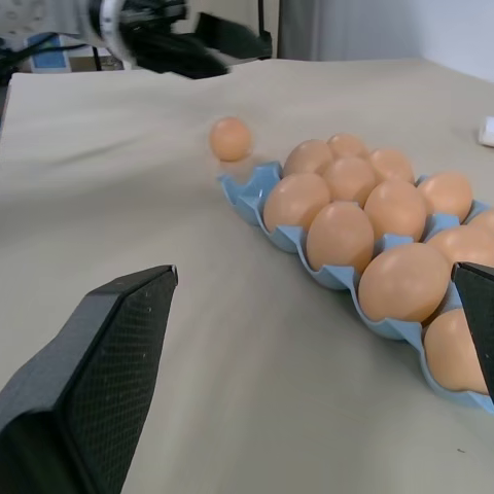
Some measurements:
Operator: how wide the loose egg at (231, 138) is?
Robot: 42 mm
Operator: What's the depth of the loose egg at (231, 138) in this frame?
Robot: 390 mm
